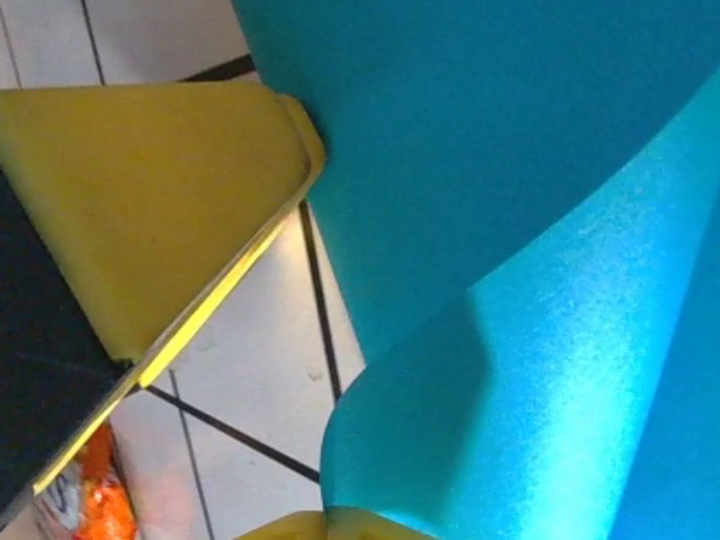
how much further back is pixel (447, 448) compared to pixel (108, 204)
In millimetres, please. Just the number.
26
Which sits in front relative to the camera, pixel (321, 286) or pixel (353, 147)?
pixel (353, 147)
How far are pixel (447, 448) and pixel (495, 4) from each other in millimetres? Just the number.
62
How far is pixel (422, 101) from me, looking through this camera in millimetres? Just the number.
107
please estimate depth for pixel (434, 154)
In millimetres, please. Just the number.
108
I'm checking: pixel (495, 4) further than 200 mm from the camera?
no
